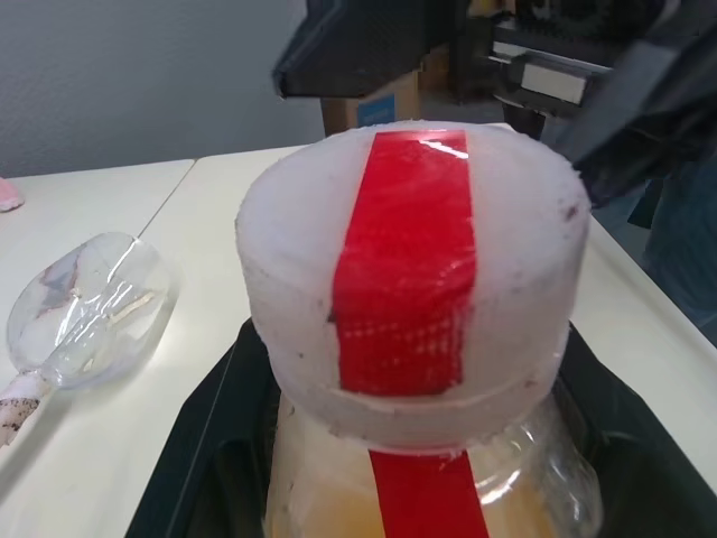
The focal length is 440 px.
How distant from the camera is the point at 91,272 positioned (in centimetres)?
32.8

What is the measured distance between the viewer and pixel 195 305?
32.1 centimetres

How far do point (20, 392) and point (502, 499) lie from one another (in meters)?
0.291

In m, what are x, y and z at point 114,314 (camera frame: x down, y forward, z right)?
(0.030, 0.319, -0.174)

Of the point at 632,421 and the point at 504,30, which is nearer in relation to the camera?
the point at 632,421

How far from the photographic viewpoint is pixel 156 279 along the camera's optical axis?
0.350 metres

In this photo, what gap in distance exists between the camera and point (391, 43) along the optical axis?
117mm

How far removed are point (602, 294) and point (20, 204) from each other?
0.656 meters

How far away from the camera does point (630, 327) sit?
25.2cm

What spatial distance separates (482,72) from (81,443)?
26.4 centimetres

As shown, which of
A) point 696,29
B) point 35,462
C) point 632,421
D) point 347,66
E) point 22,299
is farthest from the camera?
point 22,299

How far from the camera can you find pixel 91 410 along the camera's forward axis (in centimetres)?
25.5

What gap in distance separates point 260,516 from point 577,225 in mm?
61

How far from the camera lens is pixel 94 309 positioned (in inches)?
12.60

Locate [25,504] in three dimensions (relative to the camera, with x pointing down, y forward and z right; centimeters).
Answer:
(11.3, 21.5, -16.1)

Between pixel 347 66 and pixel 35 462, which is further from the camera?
pixel 35 462

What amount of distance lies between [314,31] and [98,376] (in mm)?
256

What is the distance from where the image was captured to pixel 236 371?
70 mm

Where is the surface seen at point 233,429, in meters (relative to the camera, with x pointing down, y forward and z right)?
(0.022, 0.061, -0.017)

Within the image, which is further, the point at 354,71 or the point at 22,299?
the point at 22,299

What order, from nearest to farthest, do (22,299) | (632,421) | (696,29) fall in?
(632,421), (696,29), (22,299)

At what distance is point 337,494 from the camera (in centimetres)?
6.1

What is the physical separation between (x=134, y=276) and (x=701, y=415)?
373 mm
